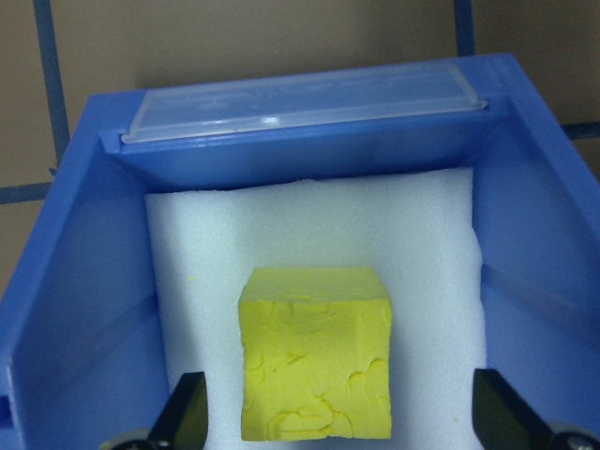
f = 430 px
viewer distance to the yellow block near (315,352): 17.0 cm
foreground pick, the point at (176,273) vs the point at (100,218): The point at (100,218)
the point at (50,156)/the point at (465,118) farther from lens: The point at (50,156)
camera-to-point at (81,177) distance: 17.3 cm
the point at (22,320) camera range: 13.3 cm
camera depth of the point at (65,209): 16.2 cm
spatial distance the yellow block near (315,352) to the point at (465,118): 11.7 cm
